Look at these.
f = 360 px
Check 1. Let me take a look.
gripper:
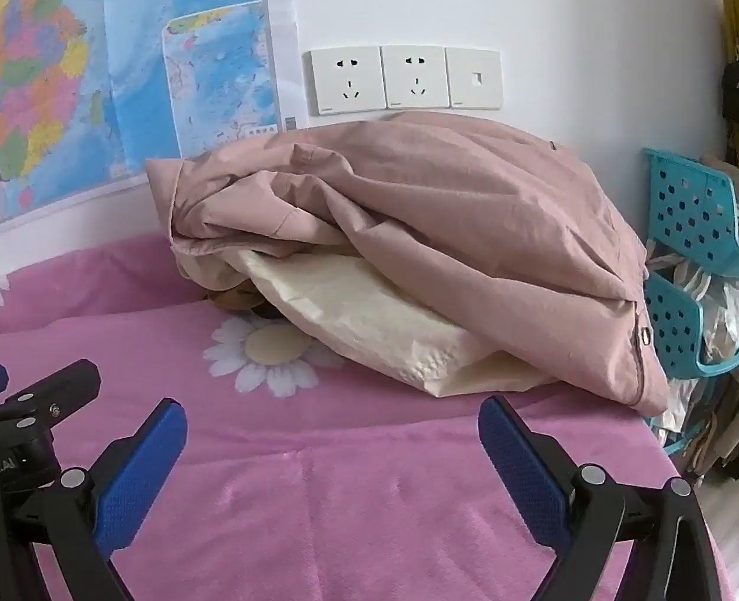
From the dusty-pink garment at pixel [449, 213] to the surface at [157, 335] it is 31.7 cm.
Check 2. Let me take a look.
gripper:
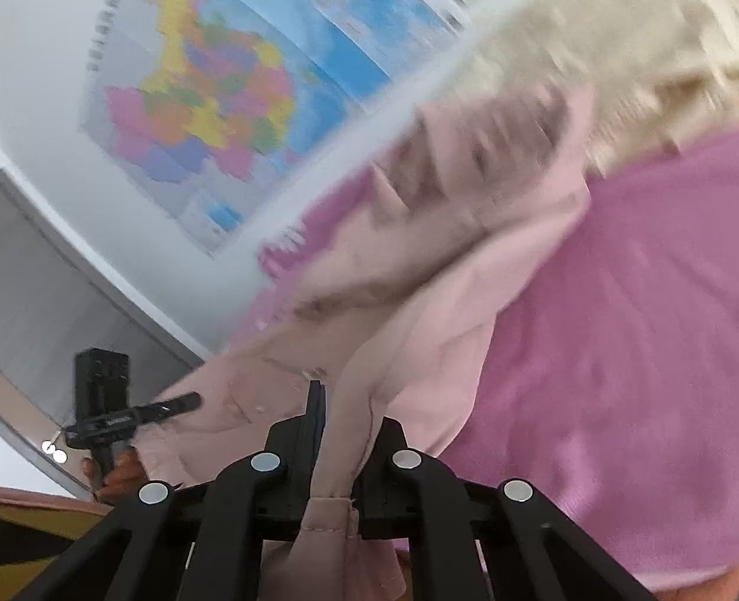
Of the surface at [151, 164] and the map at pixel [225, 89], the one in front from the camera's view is the map at pixel [225, 89].
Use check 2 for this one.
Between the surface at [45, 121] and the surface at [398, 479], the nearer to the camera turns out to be the surface at [398, 479].
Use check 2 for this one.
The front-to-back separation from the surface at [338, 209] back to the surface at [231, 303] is 50.2 cm.
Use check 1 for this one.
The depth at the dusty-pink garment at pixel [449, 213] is 26.7 cm.
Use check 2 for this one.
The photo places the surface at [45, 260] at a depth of 119.9 cm.
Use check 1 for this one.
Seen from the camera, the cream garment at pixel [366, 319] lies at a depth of 27.6 cm.
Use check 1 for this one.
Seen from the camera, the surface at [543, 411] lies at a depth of 24.0 cm.
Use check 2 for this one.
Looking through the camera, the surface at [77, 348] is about 123.9 cm away.
